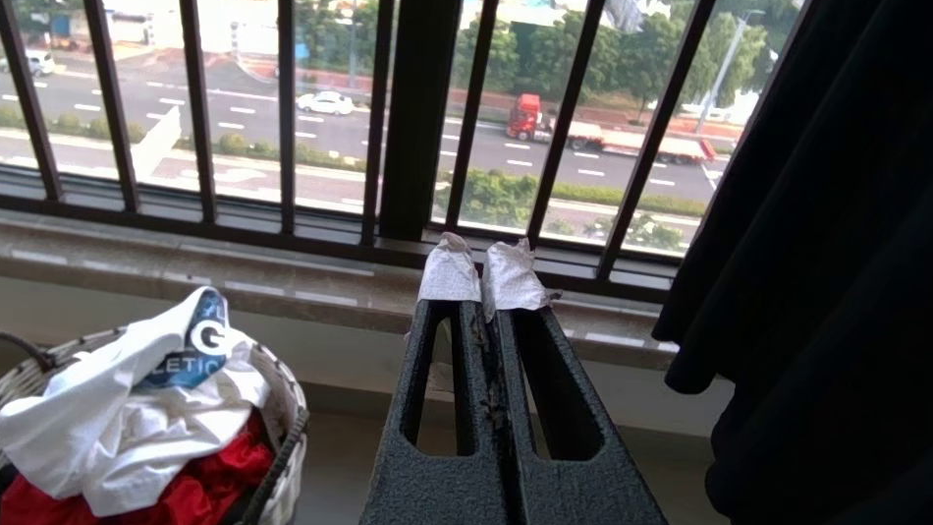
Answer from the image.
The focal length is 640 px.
**Question:** Checking: how far is the white garment at (100, 439) from my camera right now?
**Answer:** 605 mm

**Question:** Can you estimate how long the white garment at (100, 439) is?
**Answer:** 268 mm

